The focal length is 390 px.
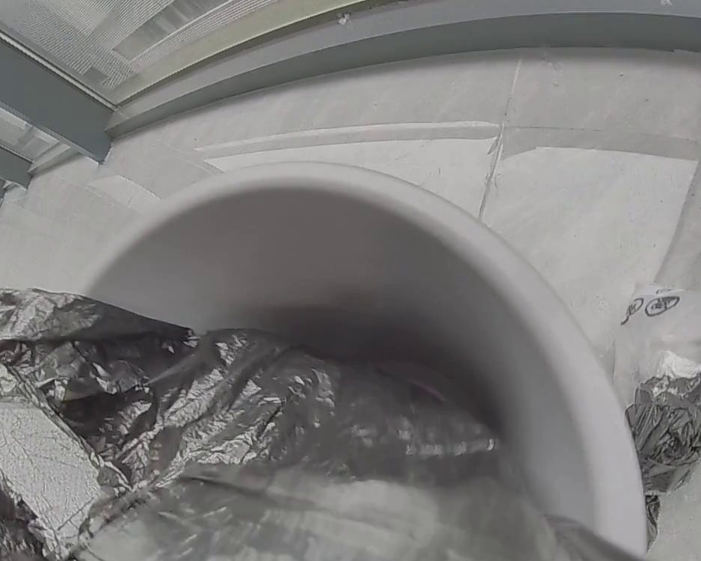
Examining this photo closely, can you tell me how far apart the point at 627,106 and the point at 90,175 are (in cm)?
136.7

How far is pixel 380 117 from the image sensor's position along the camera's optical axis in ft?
1.557

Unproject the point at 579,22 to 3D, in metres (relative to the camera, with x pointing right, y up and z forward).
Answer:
(0.234, 0.282, 0.330)

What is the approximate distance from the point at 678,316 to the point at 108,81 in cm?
124.8

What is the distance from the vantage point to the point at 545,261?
304 mm

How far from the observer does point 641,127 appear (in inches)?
11.52

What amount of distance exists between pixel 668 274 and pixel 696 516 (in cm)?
18.4

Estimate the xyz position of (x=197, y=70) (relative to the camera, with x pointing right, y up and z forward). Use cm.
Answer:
(-33.1, 45.4, 76.3)

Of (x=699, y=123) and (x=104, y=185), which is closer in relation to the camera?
(x=699, y=123)

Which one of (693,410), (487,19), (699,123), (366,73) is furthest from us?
(366,73)

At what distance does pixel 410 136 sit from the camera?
1.428 ft

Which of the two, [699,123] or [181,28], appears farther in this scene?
[181,28]

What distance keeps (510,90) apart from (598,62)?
0.103 meters

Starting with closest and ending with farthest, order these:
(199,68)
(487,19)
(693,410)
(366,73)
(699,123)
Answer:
(693,410)
(699,123)
(487,19)
(366,73)
(199,68)

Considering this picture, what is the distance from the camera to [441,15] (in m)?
0.423

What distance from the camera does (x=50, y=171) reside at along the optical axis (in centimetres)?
160.2

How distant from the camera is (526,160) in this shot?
34.6cm

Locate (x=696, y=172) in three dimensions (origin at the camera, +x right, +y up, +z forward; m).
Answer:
(0.294, 0.103, 0.253)

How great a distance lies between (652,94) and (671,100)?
0.019 m

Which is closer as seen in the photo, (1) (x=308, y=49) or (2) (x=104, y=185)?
(1) (x=308, y=49)

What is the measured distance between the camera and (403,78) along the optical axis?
0.480 m

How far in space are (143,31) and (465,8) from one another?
0.655m

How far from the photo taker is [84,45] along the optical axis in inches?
29.73
